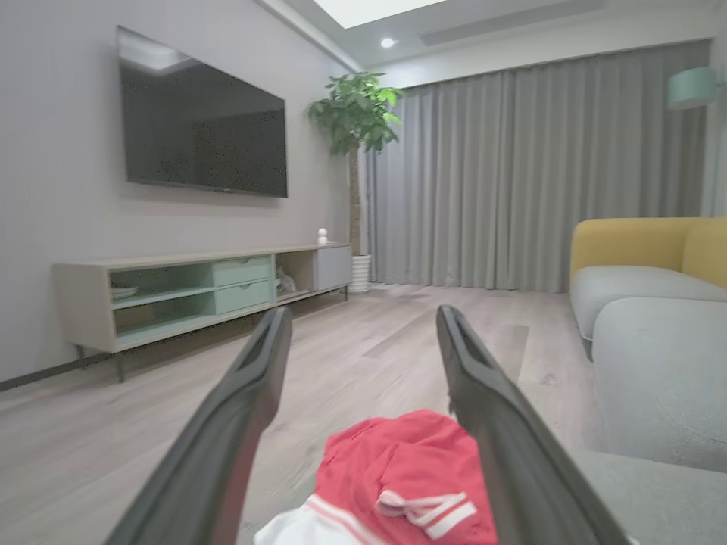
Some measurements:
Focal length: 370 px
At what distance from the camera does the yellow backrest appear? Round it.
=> Approximately 1.9 m.
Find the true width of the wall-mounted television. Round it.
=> Approximately 0.7 m.
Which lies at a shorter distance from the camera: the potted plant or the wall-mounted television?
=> The wall-mounted television.
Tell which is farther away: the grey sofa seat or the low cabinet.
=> The low cabinet.
